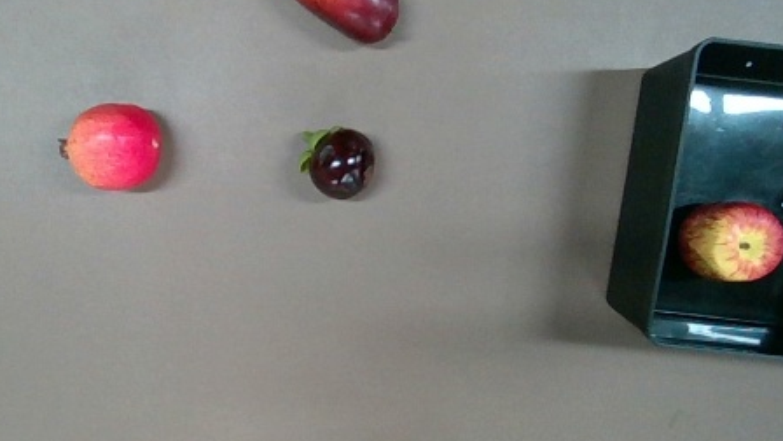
To stop the dark fruit located at (341,161) from being pushed sideways into the apple, which side of the dark fruit located at (341,161) should a stopper go on, left or right, as the camera sees it? Format: JSON -> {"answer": "right"}
Looking from the camera, where would a wedge on the dark fruit located at (341,161) stop it from drifting sideways into the apple, left or right? Format: JSON -> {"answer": "right"}
Would the box located at (635,202) be cut away before the middle if you cropped the photo bit by bit from its right side? Format: JSON -> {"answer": "yes"}
